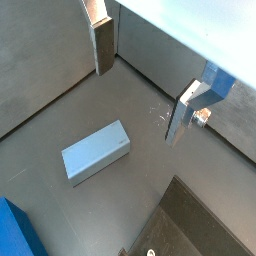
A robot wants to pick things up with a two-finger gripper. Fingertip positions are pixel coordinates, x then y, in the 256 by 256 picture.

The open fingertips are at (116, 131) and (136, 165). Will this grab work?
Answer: No

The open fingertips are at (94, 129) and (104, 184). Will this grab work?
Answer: Yes

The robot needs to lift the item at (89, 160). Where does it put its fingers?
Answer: [[91, 133], [105, 180]]

